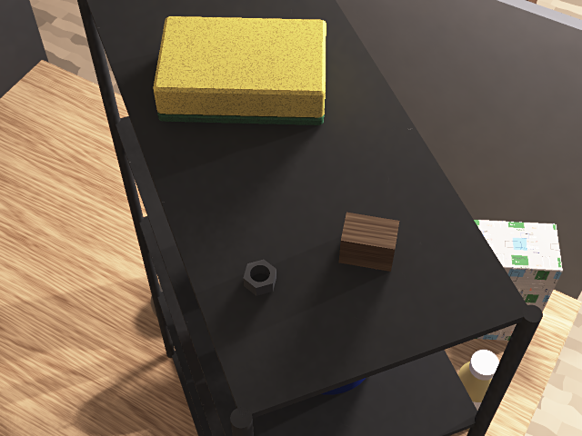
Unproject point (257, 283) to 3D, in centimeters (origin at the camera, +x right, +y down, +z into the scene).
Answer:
(-1.8, 3.5, 45.1)

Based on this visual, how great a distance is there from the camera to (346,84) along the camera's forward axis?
54.9 cm

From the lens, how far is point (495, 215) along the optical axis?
1527mm

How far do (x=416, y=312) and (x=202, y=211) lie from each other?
13.5 centimetres

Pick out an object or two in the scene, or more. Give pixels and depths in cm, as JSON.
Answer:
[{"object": "sponge", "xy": [241, 71], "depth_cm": 51.5}, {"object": "nut", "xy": [256, 270], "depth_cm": 46.1}]

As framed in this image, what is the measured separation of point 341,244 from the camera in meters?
0.454

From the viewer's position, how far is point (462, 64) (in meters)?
1.308

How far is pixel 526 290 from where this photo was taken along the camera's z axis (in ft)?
3.235

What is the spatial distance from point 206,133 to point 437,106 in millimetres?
936

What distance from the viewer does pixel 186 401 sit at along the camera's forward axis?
1.032m

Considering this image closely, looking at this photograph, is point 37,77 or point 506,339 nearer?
point 506,339

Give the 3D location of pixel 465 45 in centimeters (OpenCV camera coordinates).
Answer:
(26.1, -25.9, 128.0)

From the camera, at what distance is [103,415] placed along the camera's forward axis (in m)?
1.026

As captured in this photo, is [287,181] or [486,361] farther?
[486,361]

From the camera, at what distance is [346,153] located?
1.688 ft

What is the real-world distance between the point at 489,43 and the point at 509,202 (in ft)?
1.102

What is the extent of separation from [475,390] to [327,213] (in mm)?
520

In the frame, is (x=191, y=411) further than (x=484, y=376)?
Yes
